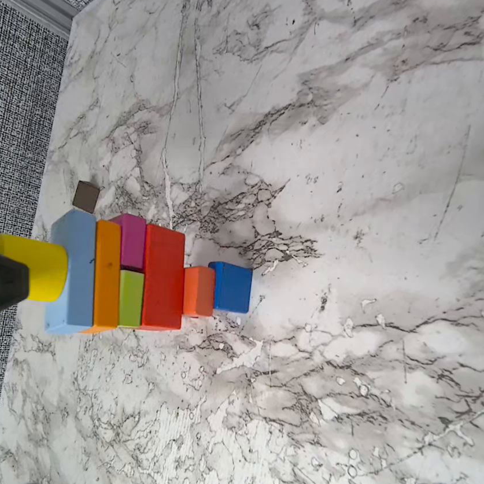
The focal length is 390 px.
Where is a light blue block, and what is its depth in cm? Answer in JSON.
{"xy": [74, 230], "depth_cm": 21.1}
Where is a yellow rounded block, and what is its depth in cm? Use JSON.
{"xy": [43, 256], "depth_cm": 19.8}
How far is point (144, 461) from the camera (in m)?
0.333
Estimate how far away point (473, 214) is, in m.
0.182
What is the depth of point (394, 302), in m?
0.202
